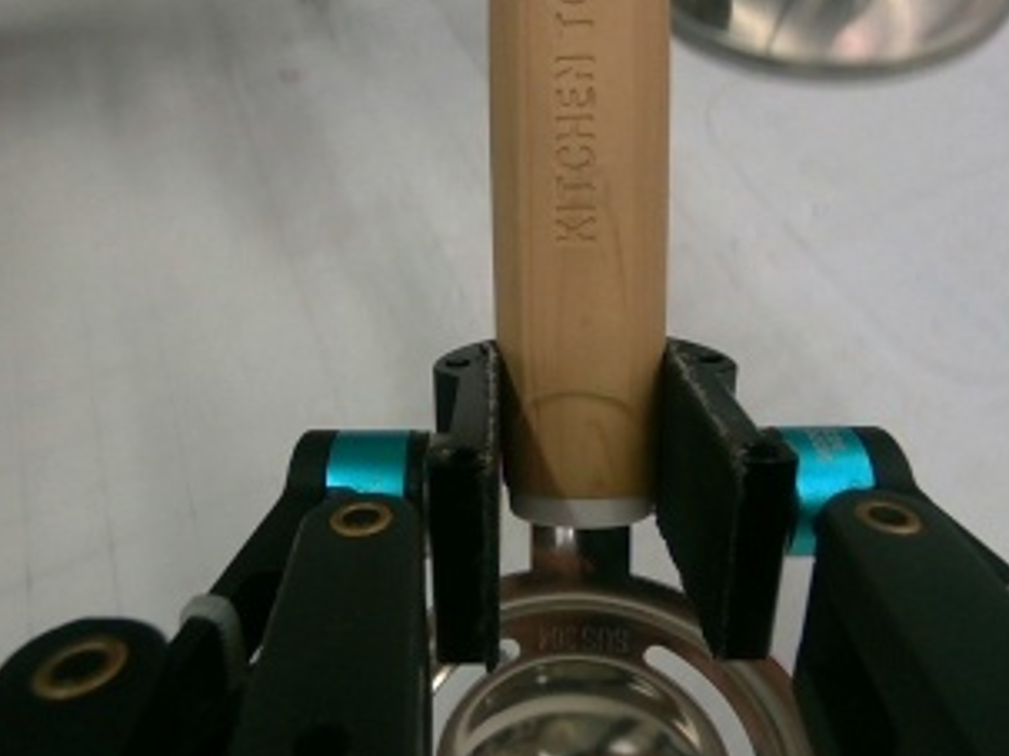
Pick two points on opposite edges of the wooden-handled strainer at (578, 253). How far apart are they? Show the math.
True size ≈ 2.2 cm
Endpoints: (494, 253), (667, 253)
Size in pixels = 667 - 494 = 173 px
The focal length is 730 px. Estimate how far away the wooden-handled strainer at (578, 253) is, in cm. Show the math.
Depth = focal length · true size / size in pixels = 730 · 2.2 / 173 = 9.3 cm
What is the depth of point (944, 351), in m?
0.202
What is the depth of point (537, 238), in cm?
9.2
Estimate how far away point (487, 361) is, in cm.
9.6
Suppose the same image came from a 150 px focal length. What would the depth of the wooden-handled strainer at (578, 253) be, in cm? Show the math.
Depth = focal length · true size / size in pixels = 150 · 2.2 / 173 = 1.9 cm
